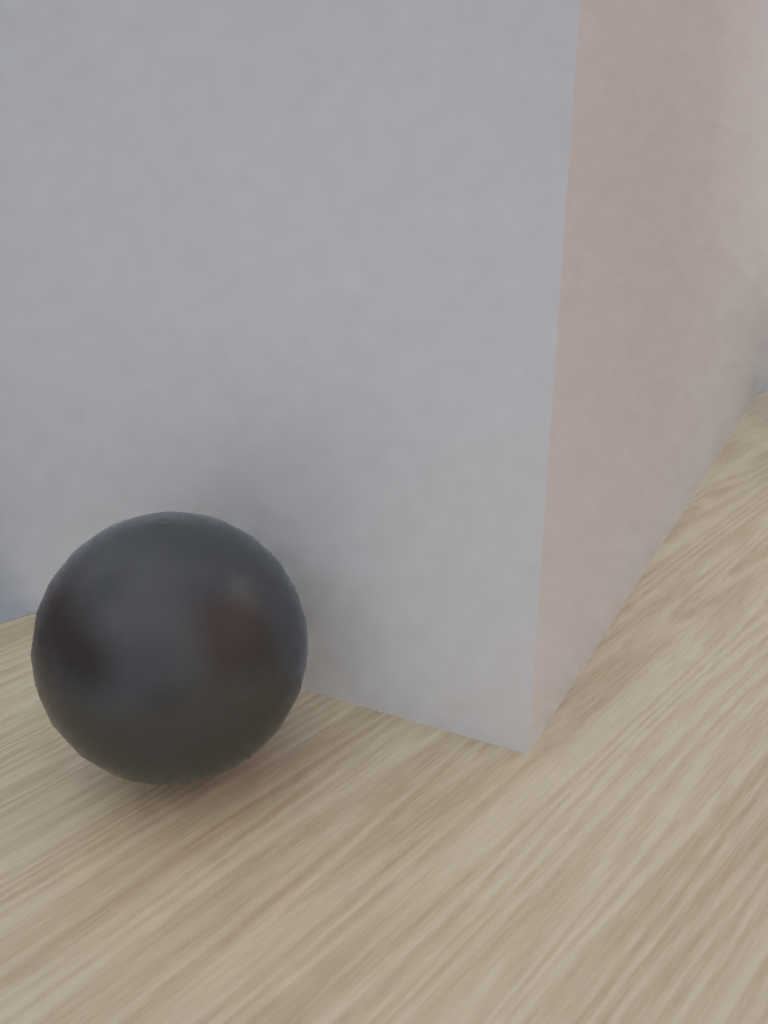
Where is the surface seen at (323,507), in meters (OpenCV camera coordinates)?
(-0.014, -0.001, 0.230)

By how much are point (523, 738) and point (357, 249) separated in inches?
4.39

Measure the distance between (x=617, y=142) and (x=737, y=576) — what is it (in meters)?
0.16

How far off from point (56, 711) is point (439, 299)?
0.11 meters

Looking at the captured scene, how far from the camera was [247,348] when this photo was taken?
0.737 feet

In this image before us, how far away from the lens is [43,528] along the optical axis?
275 millimetres

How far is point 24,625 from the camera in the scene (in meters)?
0.28

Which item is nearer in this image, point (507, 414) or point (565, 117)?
point (565, 117)

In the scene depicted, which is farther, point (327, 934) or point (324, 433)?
point (324, 433)

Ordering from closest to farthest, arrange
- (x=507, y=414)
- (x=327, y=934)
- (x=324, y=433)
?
(x=327, y=934)
(x=507, y=414)
(x=324, y=433)

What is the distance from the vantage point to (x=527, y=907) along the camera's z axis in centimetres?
18.4

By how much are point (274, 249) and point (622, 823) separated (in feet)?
0.45

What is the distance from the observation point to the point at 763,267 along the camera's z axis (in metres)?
0.45

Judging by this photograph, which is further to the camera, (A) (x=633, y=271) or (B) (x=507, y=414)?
(A) (x=633, y=271)

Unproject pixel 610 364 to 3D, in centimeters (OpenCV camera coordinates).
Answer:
(5.2, -3.4, 23.2)

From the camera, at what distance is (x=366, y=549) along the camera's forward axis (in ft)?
0.75

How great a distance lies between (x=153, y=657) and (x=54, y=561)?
10.4 centimetres

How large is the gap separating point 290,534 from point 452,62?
0.11m

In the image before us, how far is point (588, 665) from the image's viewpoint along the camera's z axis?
0.863 ft

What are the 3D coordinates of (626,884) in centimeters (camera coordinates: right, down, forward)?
(4.5, 6.9, 18.9)

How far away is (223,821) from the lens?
0.20 m

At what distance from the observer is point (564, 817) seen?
0.679ft

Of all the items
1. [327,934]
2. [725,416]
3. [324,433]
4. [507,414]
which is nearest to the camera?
[327,934]
